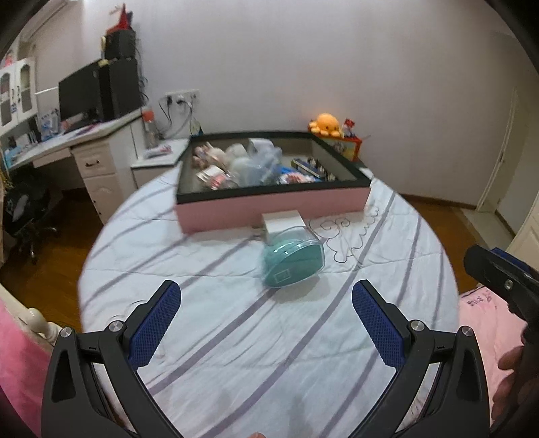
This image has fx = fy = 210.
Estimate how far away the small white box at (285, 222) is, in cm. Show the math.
Actual size ~ 5.0 cm
Edge pixels: (264, 226), (302, 219)
Size in pixels = sqrt((302 - 264)**2 + (226 - 219)**2) = 39 px
Distance from the camera = focal length * actual size / size in pixels = 210 * 5.0 / 39 = 26.9 cm
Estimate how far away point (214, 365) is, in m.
0.140
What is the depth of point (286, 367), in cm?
14.3
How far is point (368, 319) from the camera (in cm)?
8.4
